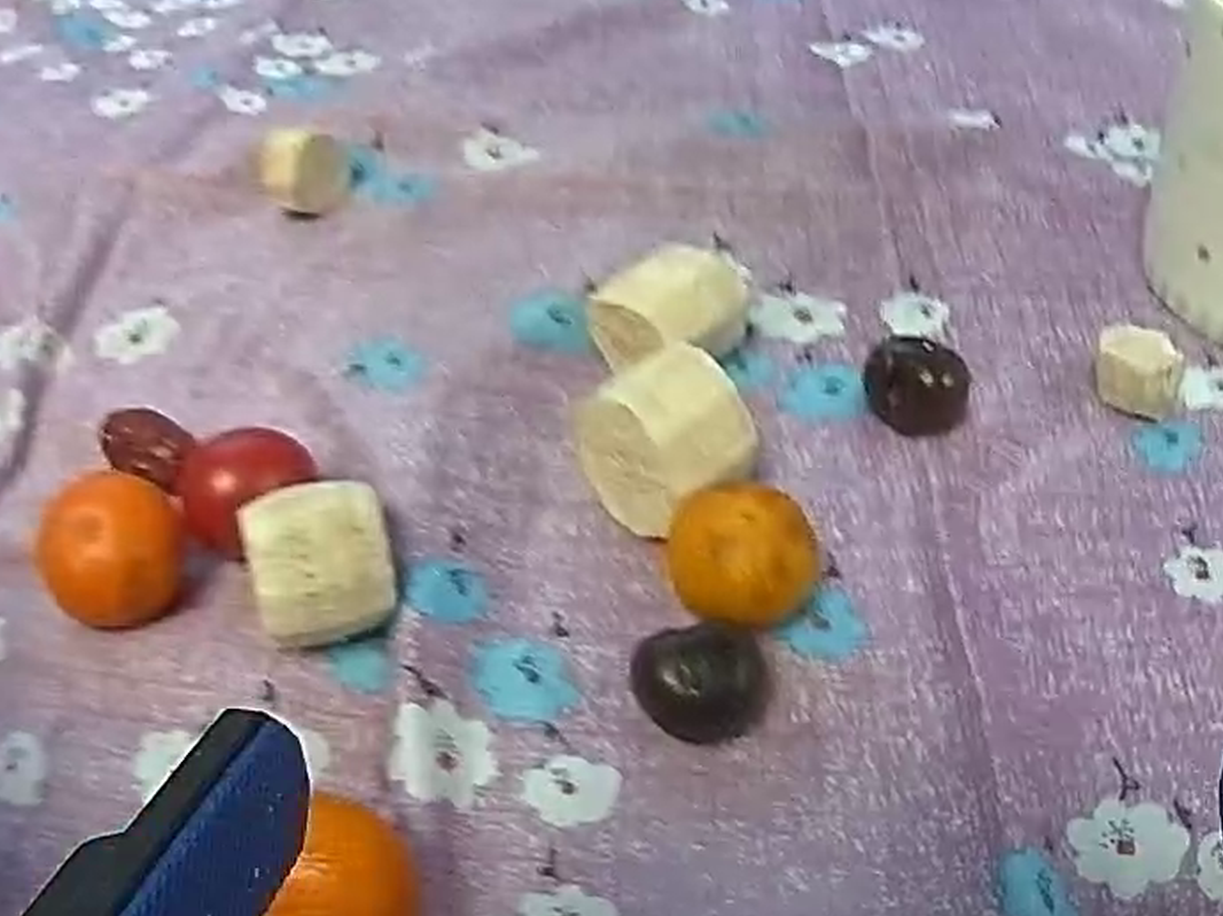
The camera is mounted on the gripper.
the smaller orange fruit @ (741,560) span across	3 cm
